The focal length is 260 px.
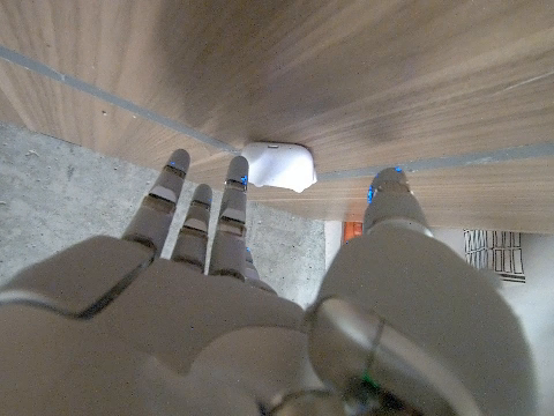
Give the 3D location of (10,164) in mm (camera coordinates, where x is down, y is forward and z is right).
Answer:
(-49, 286, -324)

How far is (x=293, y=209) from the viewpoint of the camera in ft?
1.676

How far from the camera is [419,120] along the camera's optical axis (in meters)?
0.141

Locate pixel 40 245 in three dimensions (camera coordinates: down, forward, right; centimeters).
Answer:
(4.5, 30.3, -30.4)

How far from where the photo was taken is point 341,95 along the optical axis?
13.1 cm

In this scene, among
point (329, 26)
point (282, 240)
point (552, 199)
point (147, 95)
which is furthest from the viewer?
point (282, 240)

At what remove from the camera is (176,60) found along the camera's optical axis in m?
0.124

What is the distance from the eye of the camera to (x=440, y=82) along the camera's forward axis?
112 millimetres

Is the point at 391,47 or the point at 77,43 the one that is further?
the point at 77,43

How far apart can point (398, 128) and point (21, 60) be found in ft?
0.747

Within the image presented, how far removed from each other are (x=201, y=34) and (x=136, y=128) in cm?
15.4

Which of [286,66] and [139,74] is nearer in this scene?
[286,66]

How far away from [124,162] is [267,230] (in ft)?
0.942

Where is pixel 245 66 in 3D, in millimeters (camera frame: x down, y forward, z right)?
(-60, 120, -15)

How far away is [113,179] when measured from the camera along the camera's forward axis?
14.02 inches

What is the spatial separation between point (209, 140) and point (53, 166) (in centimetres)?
24.9

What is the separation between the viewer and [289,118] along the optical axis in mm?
161

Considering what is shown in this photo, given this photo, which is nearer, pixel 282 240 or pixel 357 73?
pixel 357 73

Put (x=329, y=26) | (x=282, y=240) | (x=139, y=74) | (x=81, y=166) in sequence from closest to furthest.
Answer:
(x=329, y=26) < (x=139, y=74) < (x=81, y=166) < (x=282, y=240)

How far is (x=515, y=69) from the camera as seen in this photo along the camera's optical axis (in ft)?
0.331

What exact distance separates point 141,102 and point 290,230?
43.5 cm

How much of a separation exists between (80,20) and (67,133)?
23.2cm

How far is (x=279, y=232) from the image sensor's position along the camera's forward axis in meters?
0.557
